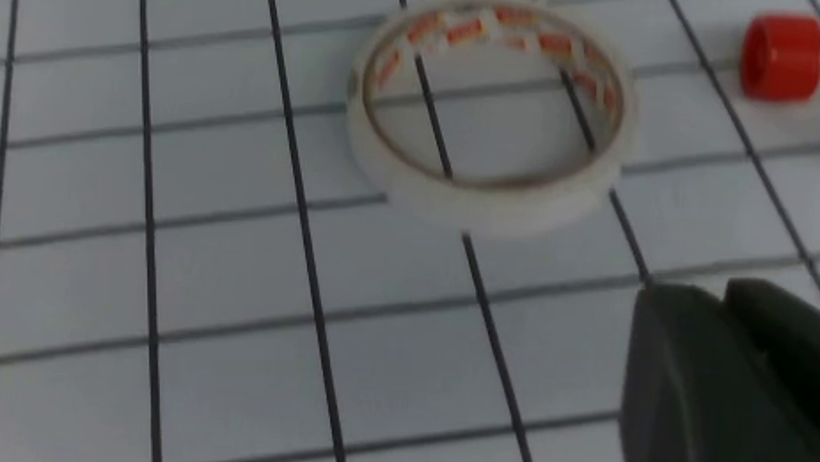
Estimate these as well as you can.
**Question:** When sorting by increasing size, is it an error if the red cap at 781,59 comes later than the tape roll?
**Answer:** yes

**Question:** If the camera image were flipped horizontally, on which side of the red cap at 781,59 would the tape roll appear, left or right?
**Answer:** right

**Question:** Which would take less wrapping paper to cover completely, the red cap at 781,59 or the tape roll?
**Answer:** the red cap

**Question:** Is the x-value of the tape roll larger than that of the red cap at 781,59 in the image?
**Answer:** no

